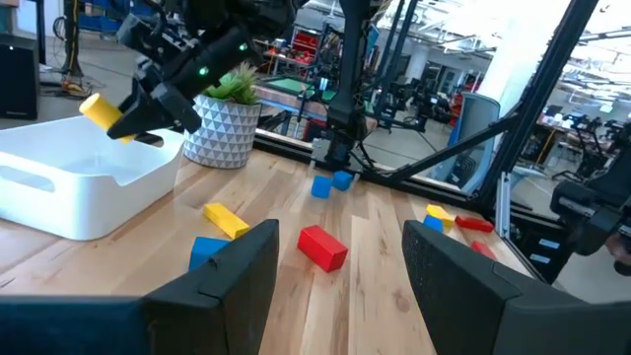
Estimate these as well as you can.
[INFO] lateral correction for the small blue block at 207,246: Left.
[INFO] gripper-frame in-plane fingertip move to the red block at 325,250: 1 millimetre to the left, 164 millimetres down.
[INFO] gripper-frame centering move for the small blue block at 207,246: 128 millimetres to the left, 125 millimetres down.
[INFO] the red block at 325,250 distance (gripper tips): 298 millimetres.
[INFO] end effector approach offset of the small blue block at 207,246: 197 millimetres.
